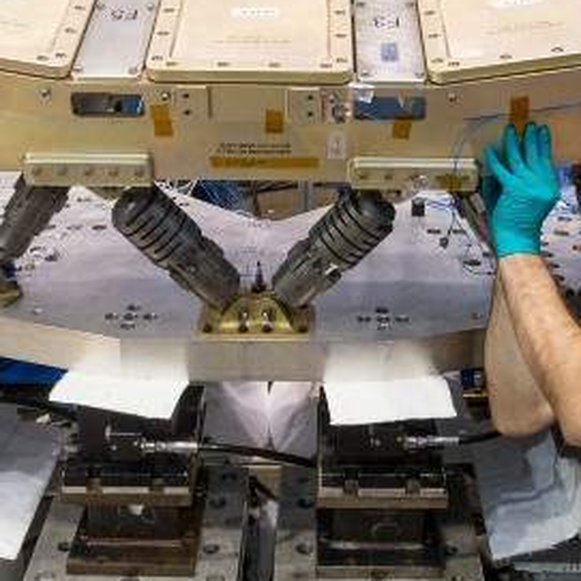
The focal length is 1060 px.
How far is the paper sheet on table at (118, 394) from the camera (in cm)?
161.2
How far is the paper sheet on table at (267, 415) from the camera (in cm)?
212.1
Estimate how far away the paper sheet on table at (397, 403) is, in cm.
160.6
